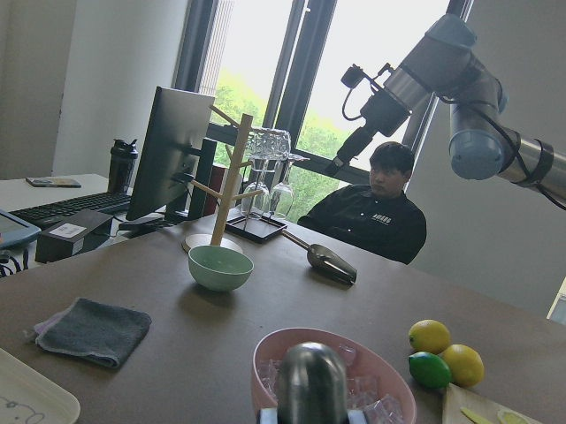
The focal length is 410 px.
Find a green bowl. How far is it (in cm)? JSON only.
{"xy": [215, 276], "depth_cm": 80.2}
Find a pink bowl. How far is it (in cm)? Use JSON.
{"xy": [276, 344], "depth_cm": 54.7}
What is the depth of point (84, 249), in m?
0.961
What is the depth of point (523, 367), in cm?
96.8
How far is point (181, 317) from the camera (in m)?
0.724
